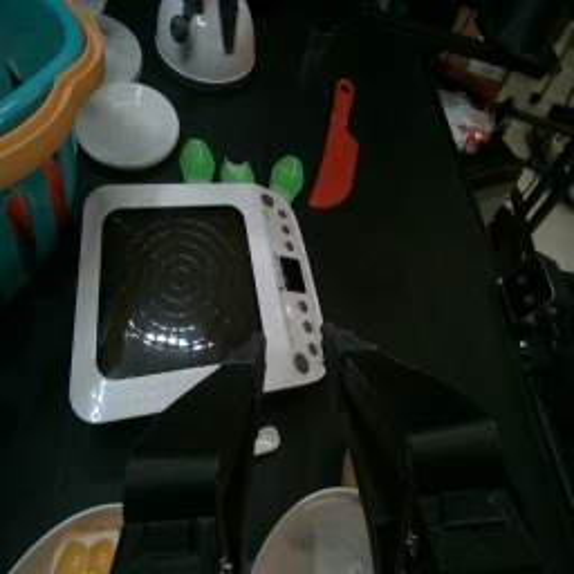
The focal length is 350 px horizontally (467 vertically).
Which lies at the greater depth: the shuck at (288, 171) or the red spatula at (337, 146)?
the red spatula
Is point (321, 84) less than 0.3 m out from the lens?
no
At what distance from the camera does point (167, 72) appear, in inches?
14.9 in
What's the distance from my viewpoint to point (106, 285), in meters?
0.233 m
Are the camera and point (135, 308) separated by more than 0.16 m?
yes
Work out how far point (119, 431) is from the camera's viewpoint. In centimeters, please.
22.4 cm
